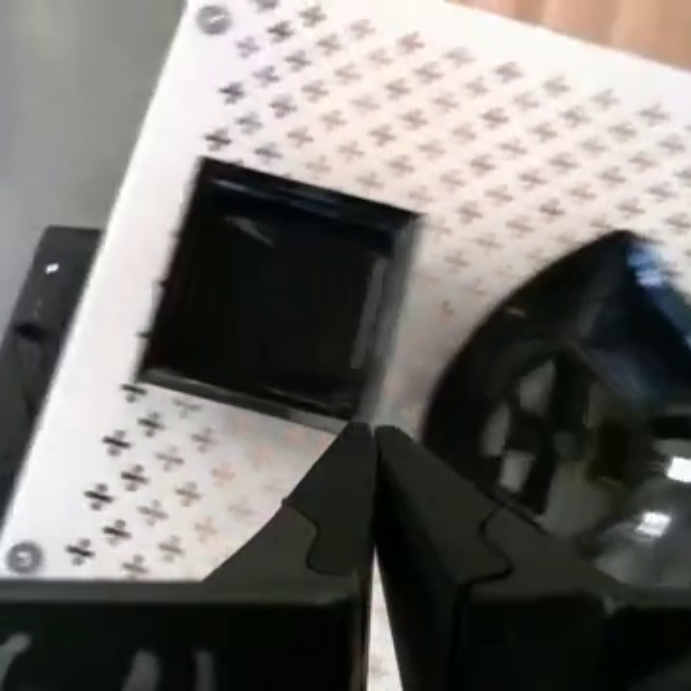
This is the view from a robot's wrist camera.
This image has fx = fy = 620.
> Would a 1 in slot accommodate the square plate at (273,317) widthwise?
No
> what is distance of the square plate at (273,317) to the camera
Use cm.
16.6 cm
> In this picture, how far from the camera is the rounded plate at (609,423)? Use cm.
15.5 cm
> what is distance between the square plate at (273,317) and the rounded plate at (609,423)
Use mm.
90 mm
